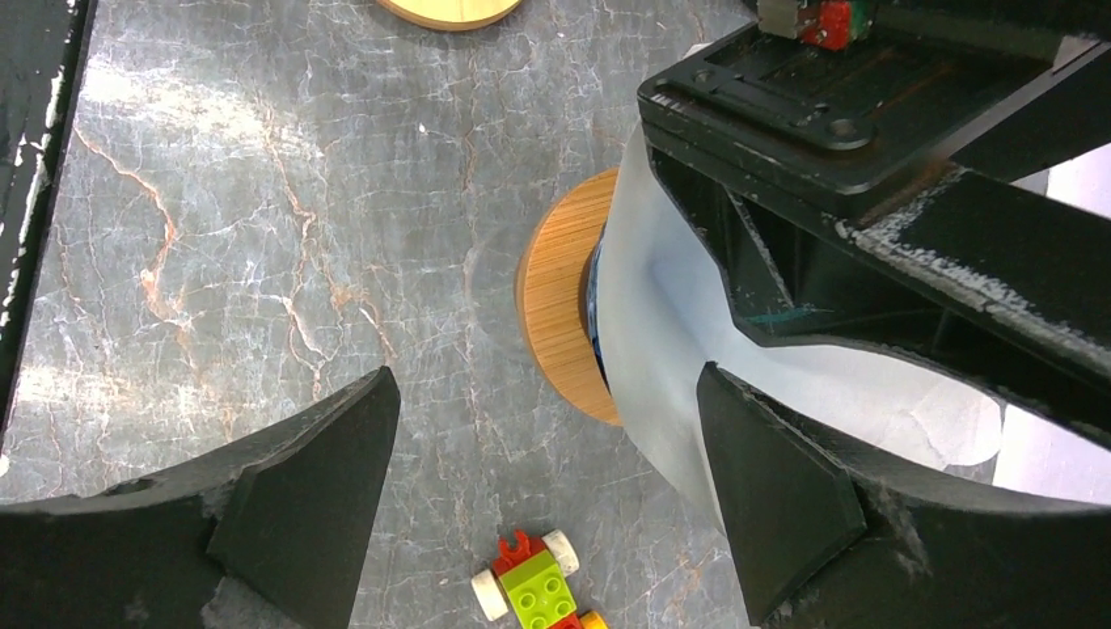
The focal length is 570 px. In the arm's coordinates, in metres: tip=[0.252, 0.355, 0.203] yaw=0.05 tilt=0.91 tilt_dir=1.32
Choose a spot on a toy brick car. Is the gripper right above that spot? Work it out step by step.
Toy brick car: pixel (526, 579)
Going straight down, the gripper lands at: (434, 333)
Gap right in the image ~ 0.042 m
Gap up in the image ~ -0.134 m
Image right, in the arm's axes = (cos(yaw), sin(yaw)) = (cos(0.05), sin(0.05)) = (0.999, 0.050)
Image up, in the arm's axes = (-sin(yaw), cos(yaw)) = (-0.050, 0.999)
Move = gap right * image right + gap up * image up = 0.042 * (0.999, 0.050) + (-0.134) * (-0.050, 0.999) = (0.049, -0.132) m
Goal = tip + move = (0.252, 0.355) + (0.049, -0.132) = (0.301, 0.223) m
Length of the move = sqrt(0.049**2 + (-0.132)**2) = 0.141 m
Lined up (within 0.02 m)? 0.141 >= 0.02, so no
